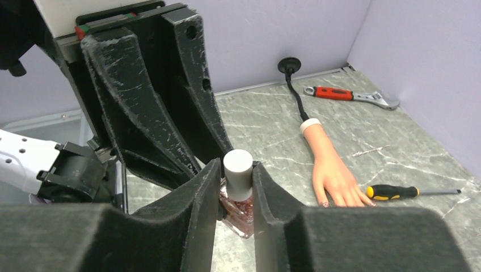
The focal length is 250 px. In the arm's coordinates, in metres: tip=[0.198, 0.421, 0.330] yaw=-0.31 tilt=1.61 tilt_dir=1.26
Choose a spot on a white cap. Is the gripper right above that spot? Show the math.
White cap: pixel (237, 158)
Going straight down, the gripper lands at: (235, 165)
Offset right in the image: about 0.002 m
Offset up in the image: about -0.007 m (as if seen from straight overhead; perspective puts the point's pixel above the landing spot)
Image right, in the arm's axes = (cos(yaw), sin(yaw)) = (cos(-0.31), sin(-0.31)) = (0.952, -0.305)
Image up, in the arm's axes = (-sin(yaw), cos(yaw)) = (0.305, 0.952)
Move = offset right * image right + offset up * image up = 0.002 * (0.952, -0.305) + (-0.007) * (0.305, 0.952) = (0.000, -0.007) m
Target = tip + move = (0.198, 0.421) + (0.000, -0.007) = (0.198, 0.414) m
Distance to move = sqrt(0.000^2 + (-0.007)^2) = 0.007 m
Lined up (within 0.02 m)? 0.007 < 0.02, so yes
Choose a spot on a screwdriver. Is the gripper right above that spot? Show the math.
Screwdriver: pixel (381, 192)
Going straight down, the gripper lands at: (235, 165)
Offset right in the image: about 0.271 m
Offset up in the image: about 0.150 m (as if seen from straight overhead; perspective puts the point's pixel below the landing spot)
Image right, in the arm's axes = (cos(yaw), sin(yaw)) = (cos(-0.31), sin(-0.31)) = (0.952, -0.305)
Image up, in the arm's axes = (-sin(yaw), cos(yaw)) = (0.305, 0.952)
Move = offset right * image right + offset up * image up = 0.271 * (0.952, -0.305) + 0.150 * (0.305, 0.952) = (0.304, 0.060) m
Target = tip + move = (0.198, 0.421) + (0.304, 0.060) = (0.502, 0.481) m
Distance to move = sqrt(0.304^2 + 0.060^2) = 0.310 m
Lined up (within 0.02 m)? 0.310 >= 0.02, so no
